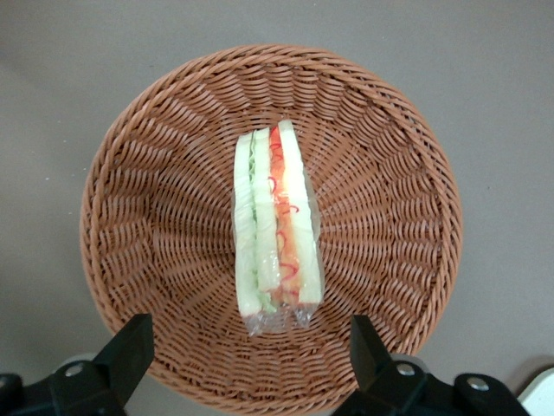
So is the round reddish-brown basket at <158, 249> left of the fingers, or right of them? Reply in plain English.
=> My answer: left.
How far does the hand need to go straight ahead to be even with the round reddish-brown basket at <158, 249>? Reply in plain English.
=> 13.9 cm from the fingertips.
